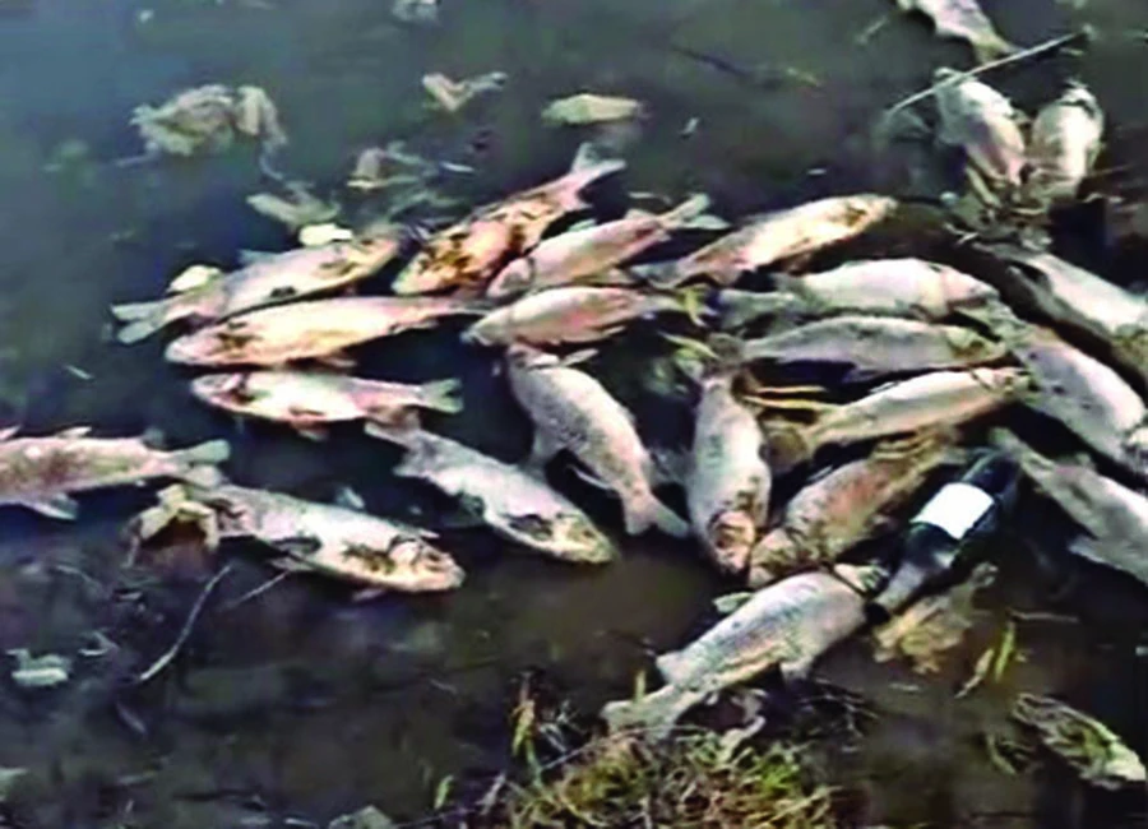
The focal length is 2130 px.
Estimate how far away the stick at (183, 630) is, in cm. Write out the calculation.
Edges: (232, 563), (140, 684)
Actual size ~ 27.2 cm
Size in the image = sqrt((232 - 140)**2 + (684 - 563)**2) = 152 px
Distance from the camera = focal length * actual size / size in the image = 2130 * 27.2 / 152 = 381.2 cm
